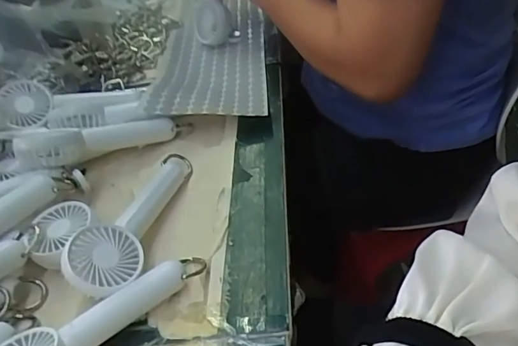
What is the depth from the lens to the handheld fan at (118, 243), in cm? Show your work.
Edges: (62, 274), (191, 168)
Real size across the view ≈ 14.6 cm
Size in pixels = √((191 − 62)² + (274 − 168)²) = 167 px
Focal length ≈ 470 px
Depth = focal length × real size / size in pixels = 470 × 14.6 / 167 = 41.1 cm
